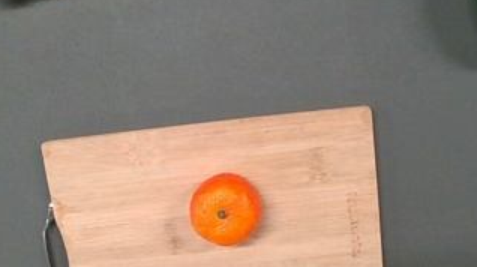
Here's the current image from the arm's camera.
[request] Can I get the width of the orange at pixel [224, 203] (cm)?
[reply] 6.6 centimetres
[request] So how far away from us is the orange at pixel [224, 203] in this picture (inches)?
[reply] 21.2 inches
